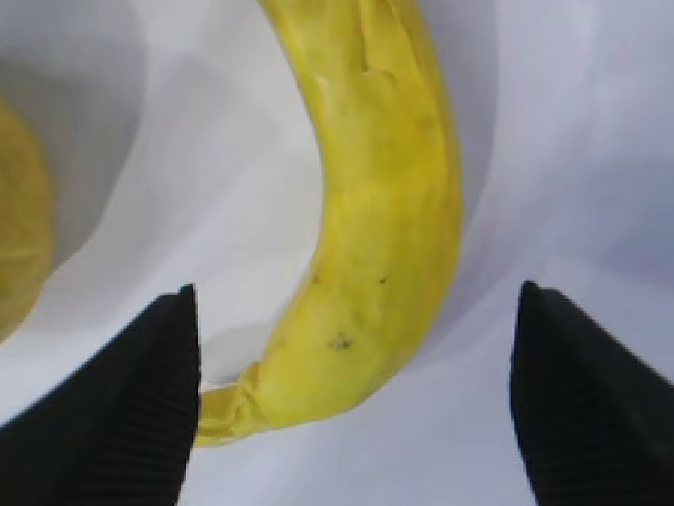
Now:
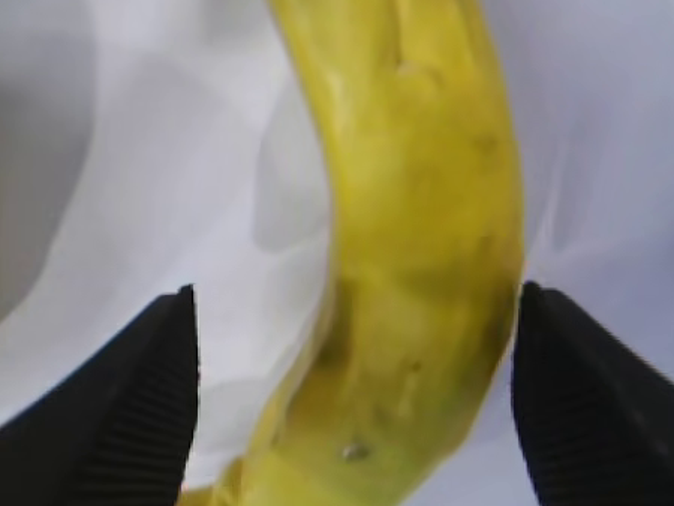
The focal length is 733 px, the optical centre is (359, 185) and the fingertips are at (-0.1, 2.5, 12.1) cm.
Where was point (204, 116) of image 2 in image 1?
[229, 101]
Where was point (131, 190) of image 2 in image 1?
[173, 157]
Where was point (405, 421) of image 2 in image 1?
[375, 319]
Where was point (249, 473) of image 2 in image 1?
[263, 369]
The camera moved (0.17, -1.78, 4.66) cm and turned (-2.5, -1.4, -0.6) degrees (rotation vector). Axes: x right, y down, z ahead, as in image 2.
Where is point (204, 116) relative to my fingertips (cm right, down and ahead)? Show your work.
Match in image 1: (229, 101)
Lens distortion: small
Corrected for the turn = (229, 101) rotated by (2.5, 1.4, 0.6) degrees = (248, 68)
Shift in y = 68 - 116 = -48 px
Pixels from centre = 68 - 185 = -117 px
Depth = (focal length * move down - pixels from centre * move ahead) / shift = (733 * (-1.78) - (-117) * 4.66) / (-48) = (-1304.74 - (-545.22)) / (-48) = -759.52 / (-48) = 15.8 cm
Right of the camera = (x - centre x) * depth / focal length = (204 - 359) * 15.8 / 733 = -3.3 cm
Down from the camera = (y - centre y) * depth / focal length = (116 - 185) * 15.8 / 733 = -1.5 cm
From the fingertips = (right, down, depth) - fingertips = (-3.3, -1.5, 15.8) - (-0.1, 2.5, 12.1) = (-3.2, -4.0, 3.7) cm
Between the fingers? no
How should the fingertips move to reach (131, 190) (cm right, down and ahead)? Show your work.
Match in image 1: (173, 157)
Lens distortion: small
Corrected for the turn = (173, 157) rotated by (2.5, 1.4, 0.6) degrees = (192, 123)
Shift in y = 123 - 190 = -67 px
Pixels from centre = 123 - 185 = -62 px
Depth = (focal length * move down - pixels from centre * move ahead) / shift = (733 * (-1.78) - (-62) * 4.66) / (-67) = (-1304.74 - (-288.92)) / (-67) = -1015.82 / (-67) = 15.2 cm
Right of the camera = (x - centre x) * depth / focal length = (131 - 359) * 15.2 / 733 = -4.7 cm
Down from the camera = (y - centre y) * depth / focal length = (190 - 185) * 15.2 / 733 = 0.1 cm
From the fingertips = (right, down, depth) - fingertips = (-4.7, 0.1, 15.2) - (-0.1, 2.5, 12.1) = (-4.6, -2.4, 3.1) cm
Between the fingers? no
